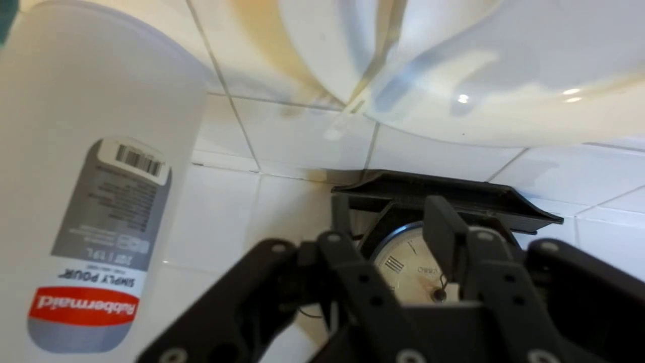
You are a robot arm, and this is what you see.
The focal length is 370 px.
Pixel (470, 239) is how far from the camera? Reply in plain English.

The distance from the camera to pixel (470, 239) comes out to 12.8 centimeters.

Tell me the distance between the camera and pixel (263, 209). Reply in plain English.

The estimated depth of pixel (263, 209) from the camera is 39.7 centimeters.

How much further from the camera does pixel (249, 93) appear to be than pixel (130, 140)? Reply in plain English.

The front-to-back separation from pixel (130, 140) back to pixel (249, 93) is 6.7 centimeters.

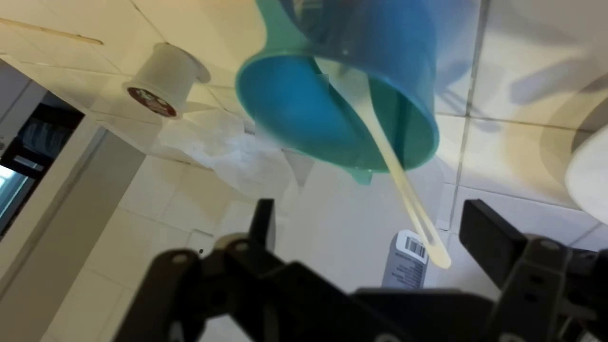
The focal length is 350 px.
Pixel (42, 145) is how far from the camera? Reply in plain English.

The distance from the camera to pixel (42, 145) comes out to 426.7 centimeters.

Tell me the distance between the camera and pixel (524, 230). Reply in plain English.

The estimated depth of pixel (524, 230) from the camera is 35.9 centimeters.

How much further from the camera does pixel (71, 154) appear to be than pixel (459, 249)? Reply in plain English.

The front-to-back separation from pixel (459, 249) back to pixel (71, 154) is 31.9 centimeters.

